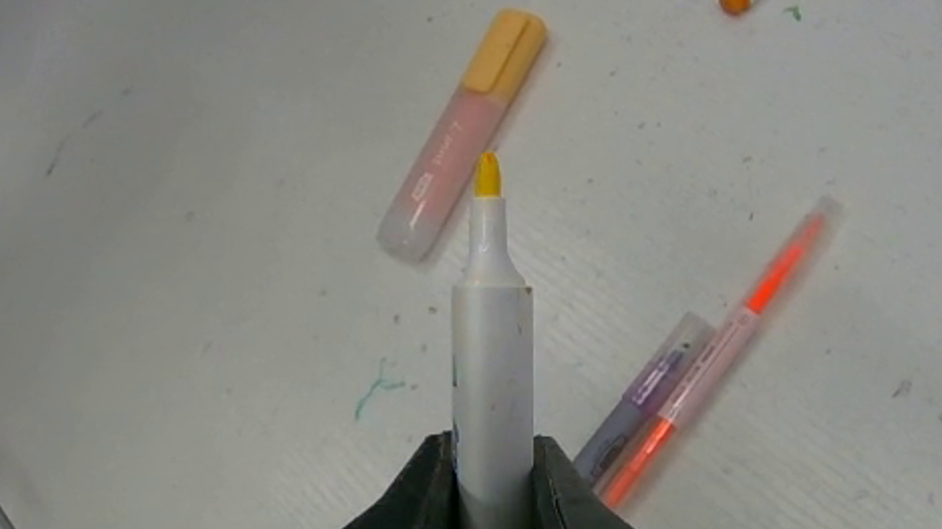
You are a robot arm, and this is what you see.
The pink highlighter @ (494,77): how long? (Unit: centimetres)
11.6 centimetres
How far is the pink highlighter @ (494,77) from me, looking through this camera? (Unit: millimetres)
326 millimetres
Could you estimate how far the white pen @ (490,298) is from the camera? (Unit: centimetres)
11.8 centimetres
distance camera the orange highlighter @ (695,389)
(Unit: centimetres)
27.3 centimetres
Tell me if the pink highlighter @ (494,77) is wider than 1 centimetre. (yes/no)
Yes
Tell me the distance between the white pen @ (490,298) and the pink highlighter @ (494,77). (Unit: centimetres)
23.0 centimetres
